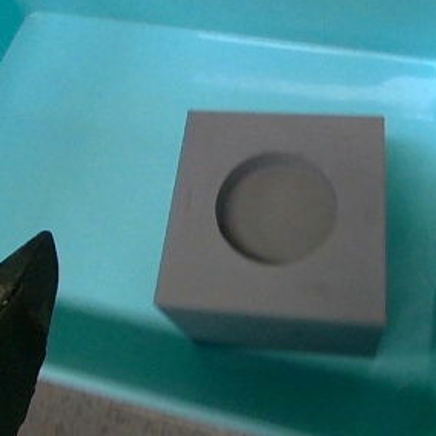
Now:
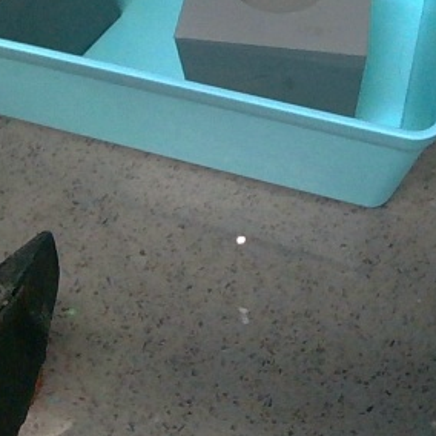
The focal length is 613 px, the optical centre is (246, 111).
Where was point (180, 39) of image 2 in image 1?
[162, 305]
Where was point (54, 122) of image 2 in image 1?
hidden
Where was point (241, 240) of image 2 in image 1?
out of view
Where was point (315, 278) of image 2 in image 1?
out of view
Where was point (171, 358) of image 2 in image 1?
out of view
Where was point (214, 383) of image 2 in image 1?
out of view
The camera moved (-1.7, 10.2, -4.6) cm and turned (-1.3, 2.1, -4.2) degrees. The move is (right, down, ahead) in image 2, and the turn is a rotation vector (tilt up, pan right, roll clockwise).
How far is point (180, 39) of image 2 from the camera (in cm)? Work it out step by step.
Match in image 1: (162, 305)
Lens distortion: small
Corrected for the turn = (162, 305) rotated by (1.3, -2.1, 4.2) degrees = (126, 283)
Parallax in y = 283 − 39 = 244 px
Pixels from centre = 283 − 111 = 172 px
Depth = (focal length × move down − pixels from centre × move ahead) ÷ parallax = (613 × 10.2 − 172 × (-4.6)) ÷ 244 = (6252.6 − (-791.2)) ÷ 244 = 7043.8 ÷ 244 = 28.9 cm
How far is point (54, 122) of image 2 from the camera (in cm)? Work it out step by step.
Match in image 1: hidden, so can't triangulate
Depth by eye ≈ 34.1 cm
